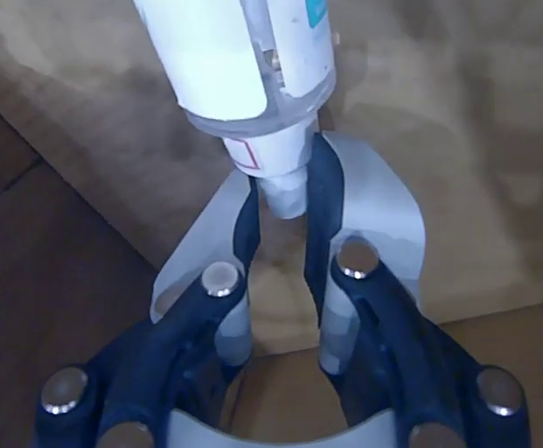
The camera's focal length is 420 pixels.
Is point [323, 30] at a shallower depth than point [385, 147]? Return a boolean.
True
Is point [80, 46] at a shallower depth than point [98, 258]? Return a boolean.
True
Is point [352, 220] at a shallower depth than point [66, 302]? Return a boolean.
True
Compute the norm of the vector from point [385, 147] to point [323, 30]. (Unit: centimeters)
6.1 cm.
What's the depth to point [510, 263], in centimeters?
15.0 cm.
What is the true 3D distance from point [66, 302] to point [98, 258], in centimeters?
2.0 cm.
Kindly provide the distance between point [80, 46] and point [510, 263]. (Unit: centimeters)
16.4 cm.
